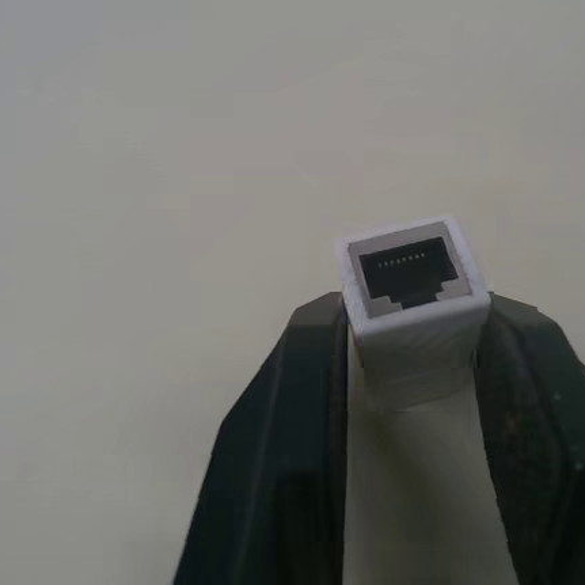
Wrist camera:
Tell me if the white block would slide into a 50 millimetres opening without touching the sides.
Yes
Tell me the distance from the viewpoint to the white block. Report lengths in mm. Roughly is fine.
81 millimetres
